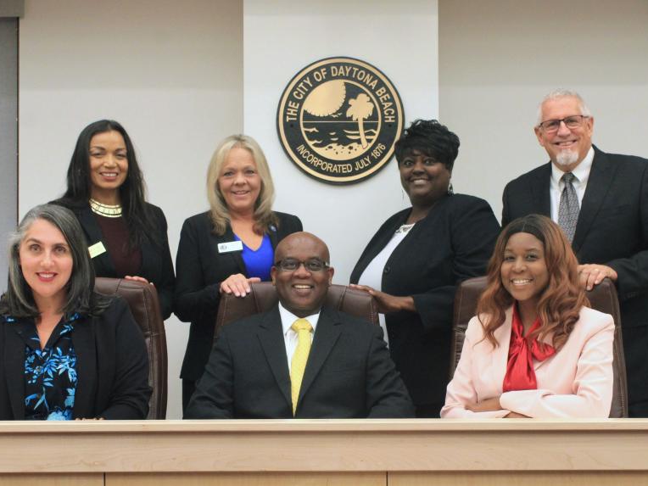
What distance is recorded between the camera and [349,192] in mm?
4430

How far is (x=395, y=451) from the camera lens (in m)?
2.20

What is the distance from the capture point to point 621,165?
11.1 feet

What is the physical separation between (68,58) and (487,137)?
7.29ft

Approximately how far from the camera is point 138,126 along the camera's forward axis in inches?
195

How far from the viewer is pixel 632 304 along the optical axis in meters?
3.28

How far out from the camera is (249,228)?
3.68m

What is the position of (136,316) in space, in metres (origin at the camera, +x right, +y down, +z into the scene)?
(-0.64, 0.25, 3.19)

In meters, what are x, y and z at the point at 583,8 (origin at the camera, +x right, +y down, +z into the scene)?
(1.35, -1.22, 4.90)

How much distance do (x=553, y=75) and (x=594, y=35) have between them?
0.30 m

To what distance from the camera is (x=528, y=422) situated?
86.4 inches

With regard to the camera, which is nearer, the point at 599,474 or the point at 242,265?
the point at 599,474

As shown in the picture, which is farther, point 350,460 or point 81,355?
point 81,355

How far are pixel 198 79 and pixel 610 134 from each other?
2.18 meters

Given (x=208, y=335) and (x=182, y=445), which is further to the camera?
(x=208, y=335)

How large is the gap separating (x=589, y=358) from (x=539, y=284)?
28 cm

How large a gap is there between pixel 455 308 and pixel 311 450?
1202 mm

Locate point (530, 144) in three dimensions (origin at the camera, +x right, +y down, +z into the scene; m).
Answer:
(1.09, -0.52, 4.96)

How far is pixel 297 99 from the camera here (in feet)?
14.4

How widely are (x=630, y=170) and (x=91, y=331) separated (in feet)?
6.38

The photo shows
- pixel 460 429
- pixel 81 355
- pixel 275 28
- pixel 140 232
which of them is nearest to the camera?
pixel 460 429

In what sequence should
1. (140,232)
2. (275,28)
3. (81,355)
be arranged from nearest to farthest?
(81,355)
(140,232)
(275,28)

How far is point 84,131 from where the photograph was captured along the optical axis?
3.59 metres
